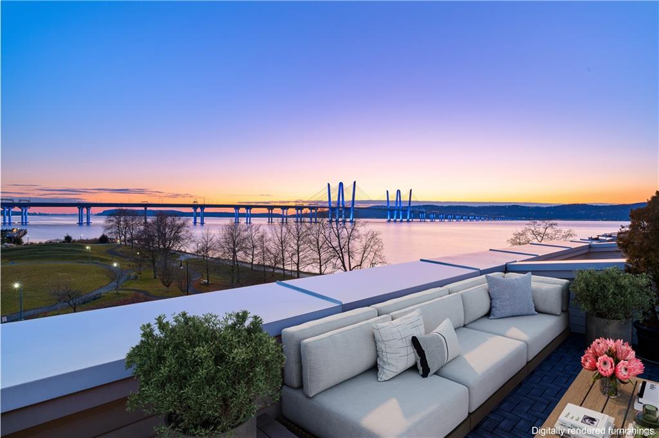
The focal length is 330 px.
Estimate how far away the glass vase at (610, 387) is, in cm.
160.4
